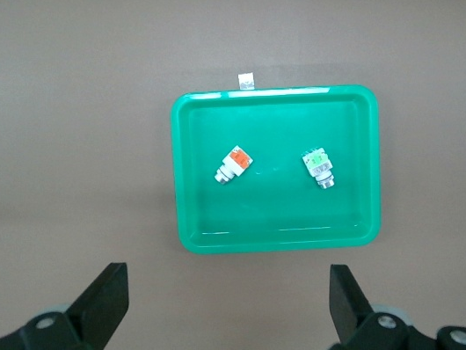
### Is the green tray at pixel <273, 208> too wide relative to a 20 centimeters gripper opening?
yes

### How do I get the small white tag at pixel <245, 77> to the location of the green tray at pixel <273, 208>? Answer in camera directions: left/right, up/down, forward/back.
right 4.6 centimeters; down 22.2 centimeters; forward 1.3 centimeters

